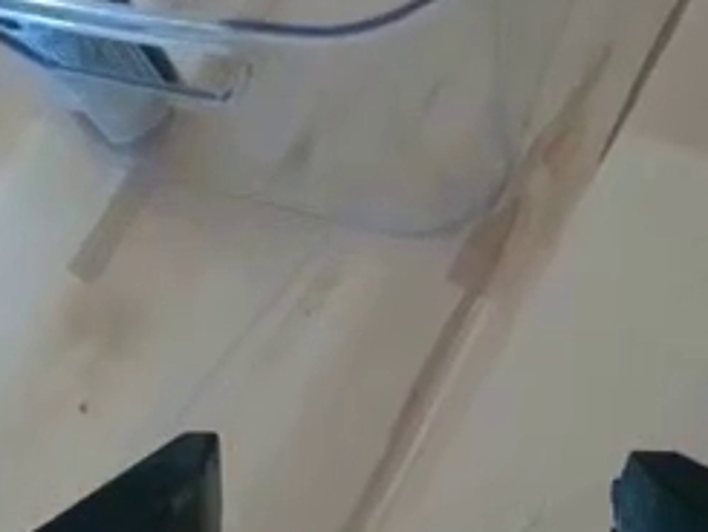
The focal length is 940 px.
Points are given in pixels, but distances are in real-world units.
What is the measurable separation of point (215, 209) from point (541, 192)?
0.320ft

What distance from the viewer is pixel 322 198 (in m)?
0.281

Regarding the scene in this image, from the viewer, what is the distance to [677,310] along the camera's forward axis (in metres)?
0.246

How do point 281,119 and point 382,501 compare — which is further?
point 281,119

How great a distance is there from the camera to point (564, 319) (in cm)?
25.1

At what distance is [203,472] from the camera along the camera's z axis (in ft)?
0.301

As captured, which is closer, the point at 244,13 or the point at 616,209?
the point at 616,209

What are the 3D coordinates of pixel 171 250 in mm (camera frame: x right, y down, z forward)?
(-55, -5, 285)

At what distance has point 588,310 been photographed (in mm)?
251

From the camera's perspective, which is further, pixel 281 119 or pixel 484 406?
pixel 281 119

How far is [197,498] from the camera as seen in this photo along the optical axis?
8.7 cm

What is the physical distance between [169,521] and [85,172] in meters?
0.241

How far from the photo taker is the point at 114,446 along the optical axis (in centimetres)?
26.3

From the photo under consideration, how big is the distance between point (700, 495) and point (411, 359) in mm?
167

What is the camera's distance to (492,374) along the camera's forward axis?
9.79 inches

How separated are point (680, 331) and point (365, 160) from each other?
0.103m

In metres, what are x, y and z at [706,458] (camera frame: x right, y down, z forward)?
(0.087, 0.048, 0.230)

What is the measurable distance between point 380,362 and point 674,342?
78mm

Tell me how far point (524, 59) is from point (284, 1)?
8.3 cm

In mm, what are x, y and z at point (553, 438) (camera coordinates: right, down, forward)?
(51, 44, 239)

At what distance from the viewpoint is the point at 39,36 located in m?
0.223
